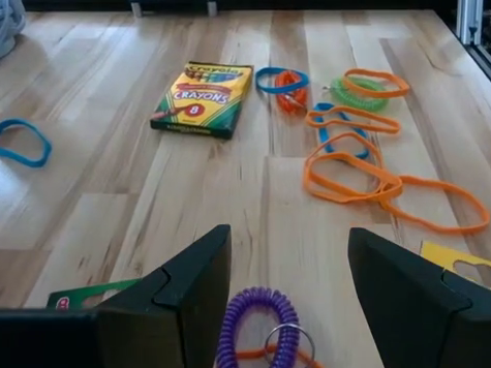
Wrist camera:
Q1. how much to nudge the hand left or right for the purple coil @ 256,296
Answer in cm.
A1. Left: 1.2 cm.

Q2. How much more forward travel do the fingers need to be level with the purple coil @ 256,296 (cm)?
A2. 5.6 cm.

Q3. The purple coil @ 256,296 relative to the end effector axis, up/down, as seen from the wrist camera (cm)?
A3. Down: 6.3 cm.

